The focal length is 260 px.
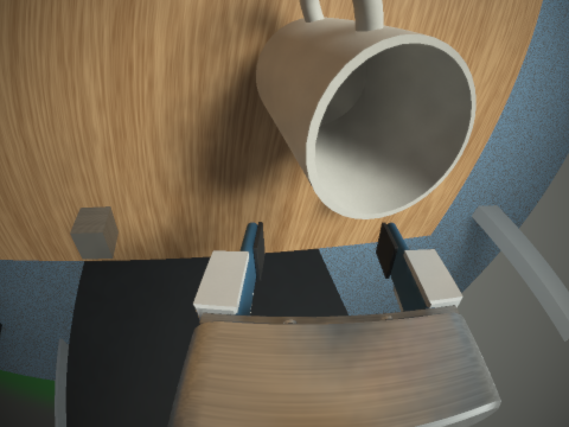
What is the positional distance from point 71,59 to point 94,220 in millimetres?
114

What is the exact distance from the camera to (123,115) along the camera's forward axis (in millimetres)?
138

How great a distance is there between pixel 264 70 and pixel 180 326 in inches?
20.25

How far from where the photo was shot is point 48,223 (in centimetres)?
16.5

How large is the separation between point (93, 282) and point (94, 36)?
58.6 cm

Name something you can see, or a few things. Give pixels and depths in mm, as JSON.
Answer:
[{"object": "block", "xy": [95, 233], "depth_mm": 155}, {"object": "mug", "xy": [371, 113], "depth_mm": 156}]

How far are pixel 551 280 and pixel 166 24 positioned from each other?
2.819 m

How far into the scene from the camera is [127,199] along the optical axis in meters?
0.179

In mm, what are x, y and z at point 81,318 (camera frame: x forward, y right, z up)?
(423, -444, -225)

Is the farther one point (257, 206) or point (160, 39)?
point (257, 206)

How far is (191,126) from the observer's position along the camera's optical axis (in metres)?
0.158

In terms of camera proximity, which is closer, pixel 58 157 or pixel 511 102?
pixel 58 157

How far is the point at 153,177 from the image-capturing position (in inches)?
6.85

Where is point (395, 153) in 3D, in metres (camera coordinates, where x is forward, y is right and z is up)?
(0.133, 0.060, 0.033)

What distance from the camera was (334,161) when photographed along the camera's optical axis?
0.141 m

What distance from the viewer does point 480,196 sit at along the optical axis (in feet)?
6.417

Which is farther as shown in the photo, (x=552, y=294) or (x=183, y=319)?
(x=552, y=294)

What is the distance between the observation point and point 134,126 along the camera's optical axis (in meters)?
0.145
